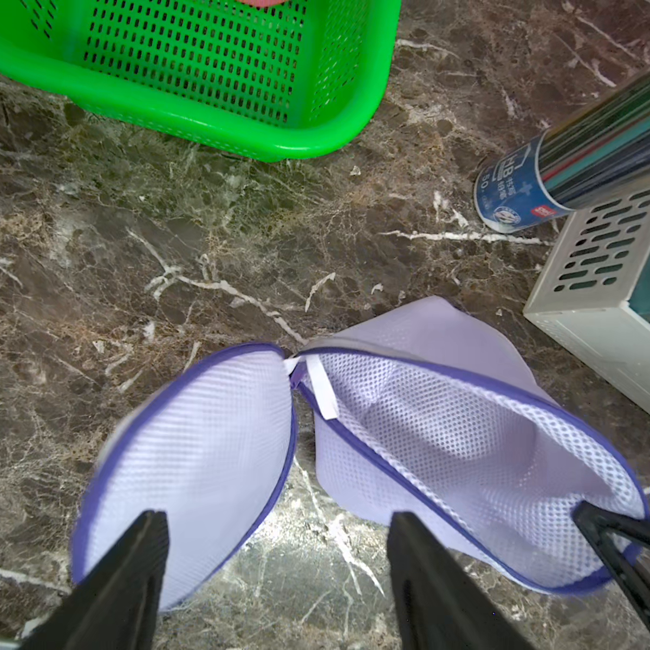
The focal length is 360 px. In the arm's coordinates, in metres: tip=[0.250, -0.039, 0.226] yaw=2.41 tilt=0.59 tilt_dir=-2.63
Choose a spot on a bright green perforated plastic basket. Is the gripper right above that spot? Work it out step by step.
Bright green perforated plastic basket: pixel (190, 61)
Spot straight below the gripper: (224, 411)
Gap right in the image ≈ -0.031 m
Gap up in the image ≈ 0.274 m
Image right, in the arm's axes = (cos(yaw), sin(yaw)) = (cos(2.41), sin(2.41)) = (-0.744, 0.668)
Image up, in the arm's axes = (-sin(yaw), cos(yaw)) = (-0.668, -0.744)
Move = gap right × image right + gap up × image up = -0.031 × (-0.744, 0.668) + 0.274 × (-0.668, -0.744) = (-0.160, -0.225) m
Goal = tip + move = (0.250, -0.039) + (-0.160, -0.225) = (0.090, -0.264) m
Length of the move = √((-0.160)² + (-0.225)²) = 0.276 m
Lined up (within 0.02 m)? 0.276 ≥ 0.02, so no
